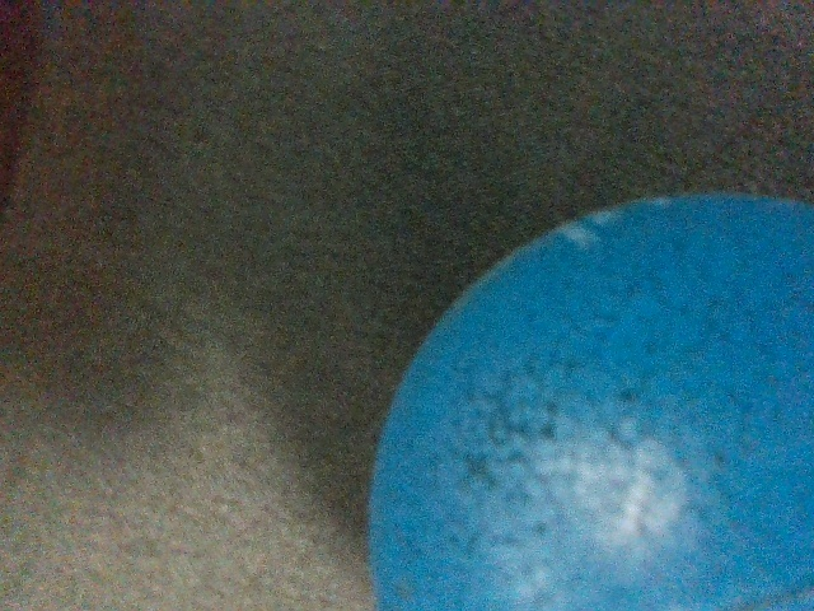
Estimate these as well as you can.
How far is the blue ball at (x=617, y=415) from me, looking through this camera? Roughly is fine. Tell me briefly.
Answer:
Estimated at 0.05 metres.
